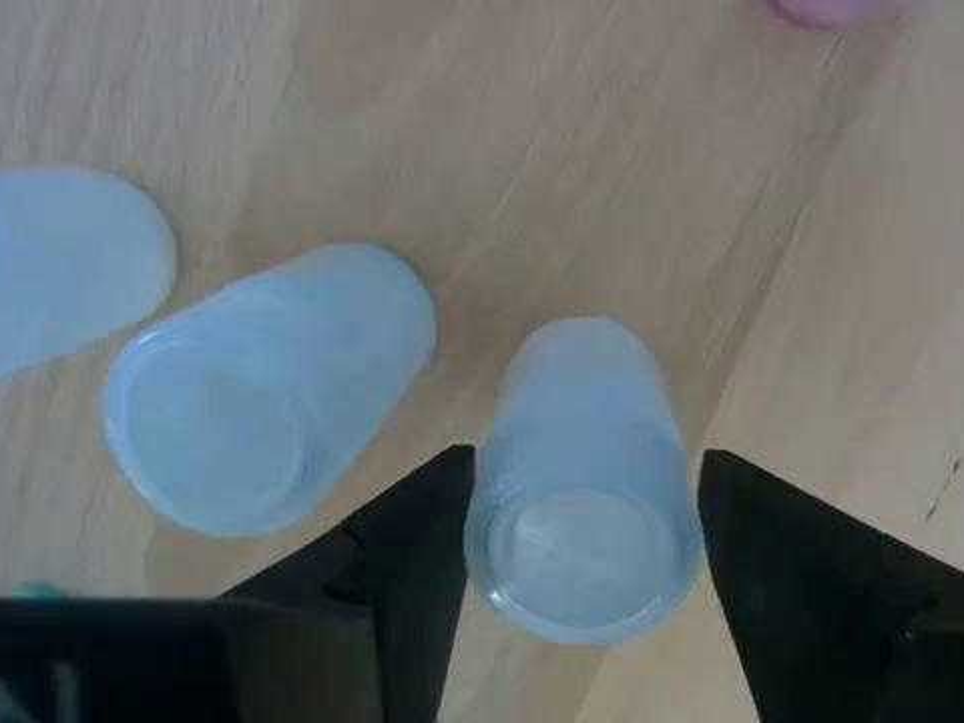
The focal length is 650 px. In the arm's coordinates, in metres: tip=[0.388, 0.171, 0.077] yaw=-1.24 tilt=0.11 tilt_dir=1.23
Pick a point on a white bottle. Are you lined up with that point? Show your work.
White bottle: pixel (575, 483)
Where the gripper would land: (592, 480)
Error right in the image ≈ -0.002 m
Error up in the image ≈ 0.013 m
Image right, in the arm's axes = (cos(yaw), sin(yaw)) = (cos(-1.24), sin(-1.24)) = (0.325, -0.946)
Image up, in the arm's axes = (-sin(yaw), cos(yaw)) = (0.946, 0.325)
Move = error right × image right + error up × image up = -0.002 × (0.325, -0.946) + 0.013 × (0.946, 0.325) = (0.012, 0.006) m
Goal = tip + move = (0.388, 0.171) + (0.012, 0.006) = (0.400, 0.177) m
Length of the move = √(0.012² + 0.006²) = 0.013 m
Lined up (within 0.02 m)? 0.013 < 0.02, so yes
